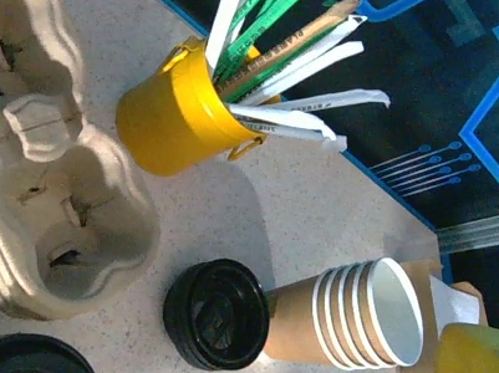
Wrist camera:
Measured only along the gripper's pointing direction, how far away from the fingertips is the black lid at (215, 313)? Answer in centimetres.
24.5 centimetres.

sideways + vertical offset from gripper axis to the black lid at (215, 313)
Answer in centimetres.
0.5 centimetres to the right, 22.5 centimetres down.

